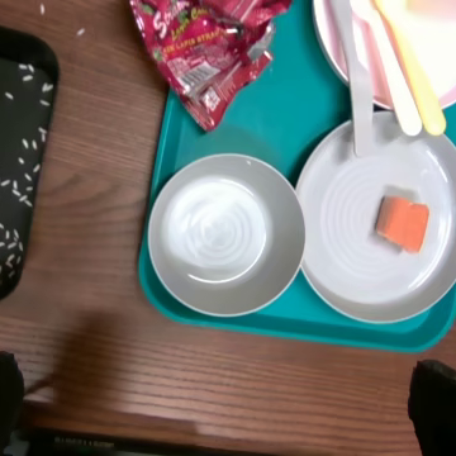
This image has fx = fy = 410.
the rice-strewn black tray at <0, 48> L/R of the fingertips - Left.
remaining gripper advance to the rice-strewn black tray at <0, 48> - 0.25 metres.
